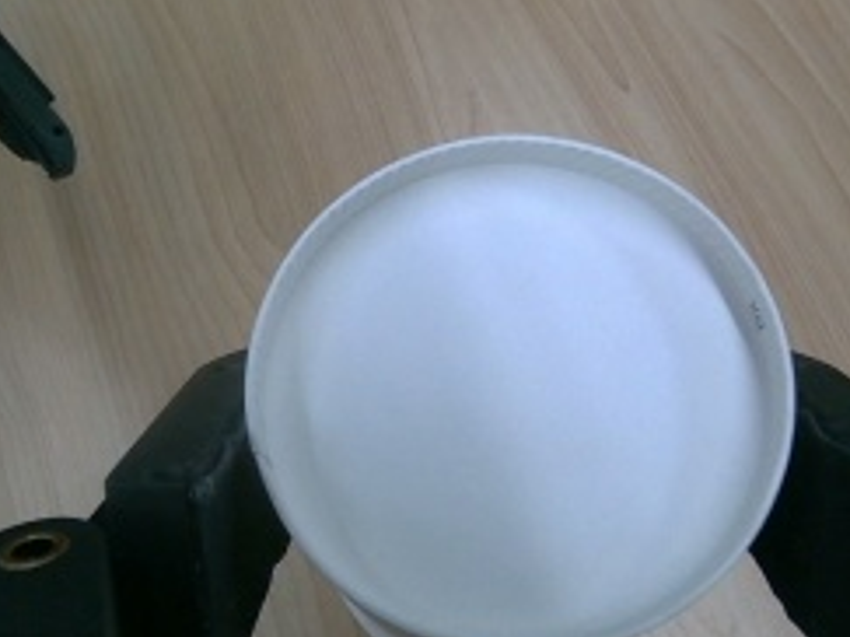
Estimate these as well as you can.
open gripper how much for the paper cup? Answer in a sentence. The width across the paper cup works out to 5.0cm.
